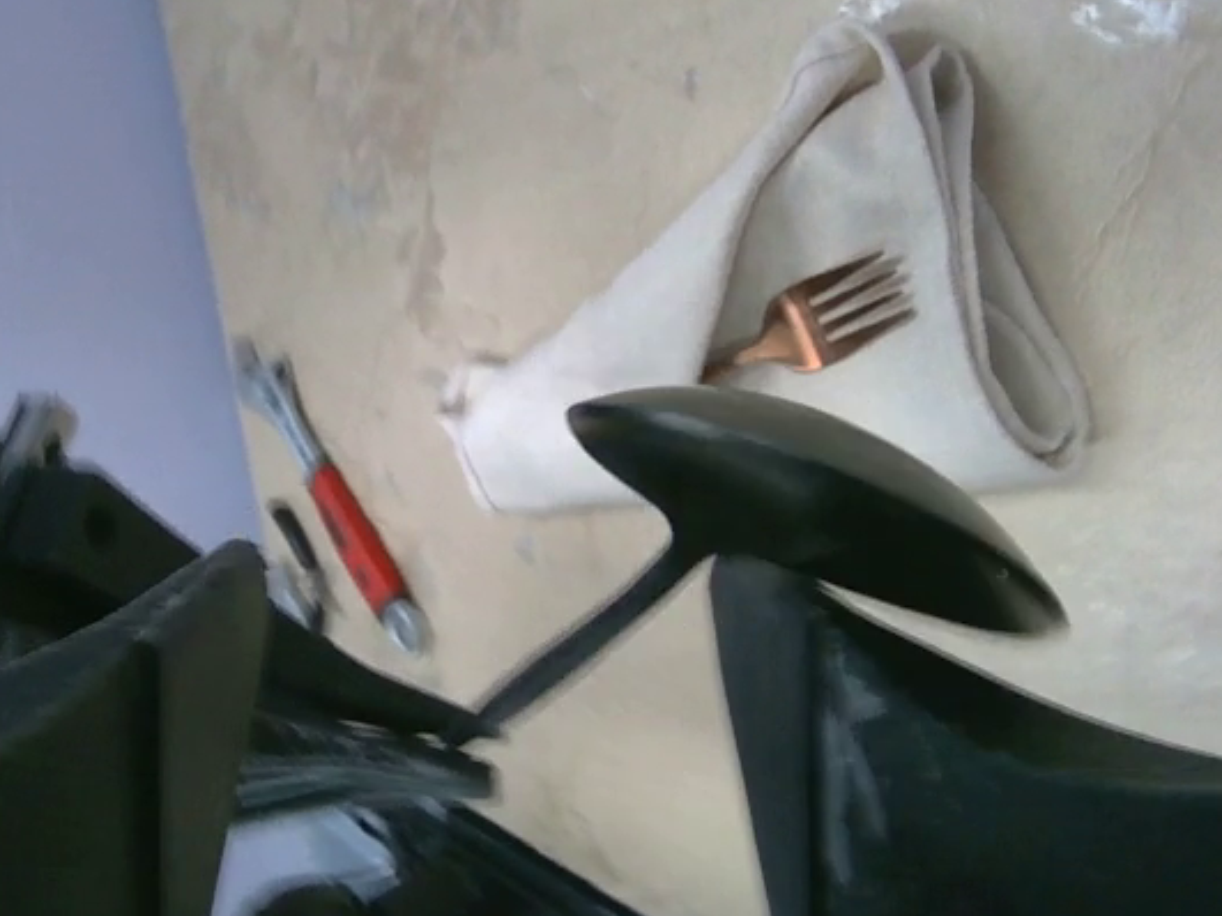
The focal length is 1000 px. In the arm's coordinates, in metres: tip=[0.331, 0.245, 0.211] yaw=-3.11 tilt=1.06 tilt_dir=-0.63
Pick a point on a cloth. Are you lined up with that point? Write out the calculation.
Cloth: at (843, 185)
Where the gripper would land if it went straight down: (1111, 370)
Offset right in the picture ≈ -0.064 m
Offset up in the picture ≈ 0.044 m
Picture right, in the arm's axes = (cos(yaw), sin(yaw)) = (cos(-3.11), sin(-3.11)) = (-1.000, -0.032)
Picture up, in the arm's axes = (-sin(yaw), cos(yaw)) = (0.032, -1.000)
Move = offset right · picture right + offset up · picture up = -0.064 · (-1.000, -0.032) + 0.044 · (0.032, -1.000) = (0.065, -0.042) m
Goal = tip + move = (0.331, 0.245) + (0.065, -0.042) = (0.396, 0.203) m
Distance to move = √(0.065² + (-0.042)²) = 0.077 m
Lined up (within 0.02 m)? 0.077 ≥ 0.02, so no
